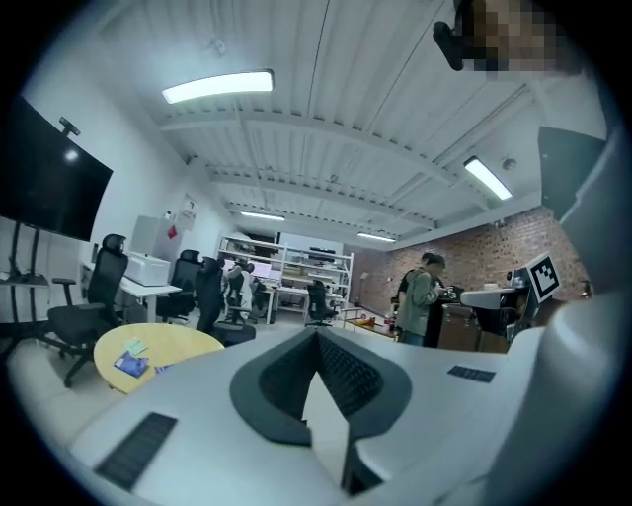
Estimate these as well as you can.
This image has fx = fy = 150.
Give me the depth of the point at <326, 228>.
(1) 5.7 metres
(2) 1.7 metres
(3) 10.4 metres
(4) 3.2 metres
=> (1) 5.7 metres
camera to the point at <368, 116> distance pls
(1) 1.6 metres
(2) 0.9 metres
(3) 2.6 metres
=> (1) 1.6 metres
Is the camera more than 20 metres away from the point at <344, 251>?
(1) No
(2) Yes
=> (1) No
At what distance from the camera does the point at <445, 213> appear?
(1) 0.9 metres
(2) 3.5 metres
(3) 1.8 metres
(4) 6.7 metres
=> (2) 3.5 metres
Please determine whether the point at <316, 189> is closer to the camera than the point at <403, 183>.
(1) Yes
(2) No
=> (2) No
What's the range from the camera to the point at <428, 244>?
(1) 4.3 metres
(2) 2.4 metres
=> (1) 4.3 metres
